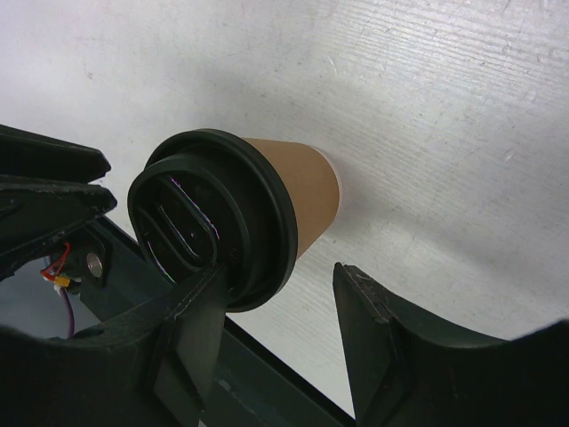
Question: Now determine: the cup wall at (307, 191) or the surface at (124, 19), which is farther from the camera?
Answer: Farther: the surface at (124, 19)

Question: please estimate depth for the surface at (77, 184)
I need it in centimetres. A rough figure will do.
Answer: The depth is 15 cm.

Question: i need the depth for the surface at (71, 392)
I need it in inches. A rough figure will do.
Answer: 2 in.

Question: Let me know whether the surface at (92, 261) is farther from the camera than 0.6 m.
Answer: No

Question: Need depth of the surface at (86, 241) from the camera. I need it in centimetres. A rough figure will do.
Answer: Roughly 40 cm from the viewpoint.

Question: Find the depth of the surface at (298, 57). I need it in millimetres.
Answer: Estimated at 224 mm.

